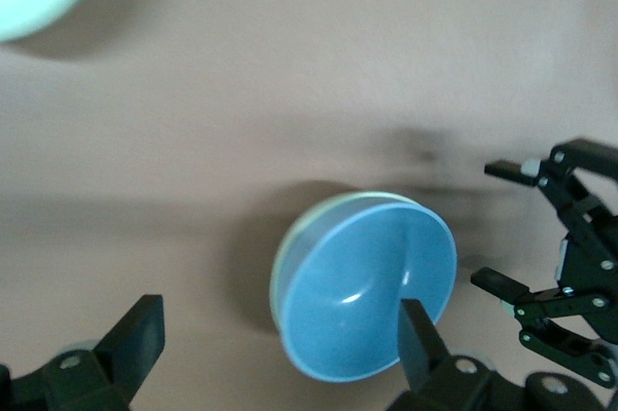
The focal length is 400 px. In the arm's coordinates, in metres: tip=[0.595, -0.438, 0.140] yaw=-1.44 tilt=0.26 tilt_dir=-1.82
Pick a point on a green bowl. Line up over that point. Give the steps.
Green bowl: pixel (279, 272)
Going straight down, the gripper lands at: (248, 219)
Error right in the image ≈ 0.013 m
Error up in the image ≈ -0.019 m
Image right, in the arm's axes = (cos(yaw), sin(yaw)) = (cos(-1.44), sin(-1.44)) = (0.130, -0.991)
Image up, in the arm's axes = (-sin(yaw), cos(yaw)) = (0.991, 0.130)
Move = error right × image right + error up × image up = 0.013 × (0.130, -0.991) + (-0.019) × (0.991, 0.130) = (-0.017, -0.015) m
Goal = tip + move = (0.595, -0.438) + (-0.017, -0.015) = (0.578, -0.453) m
Length of the move = √((-0.017)² + (-0.015)²) = 0.023 m
Already lined up (within 0.02 m)? 0.023 ≥ 0.02, so no
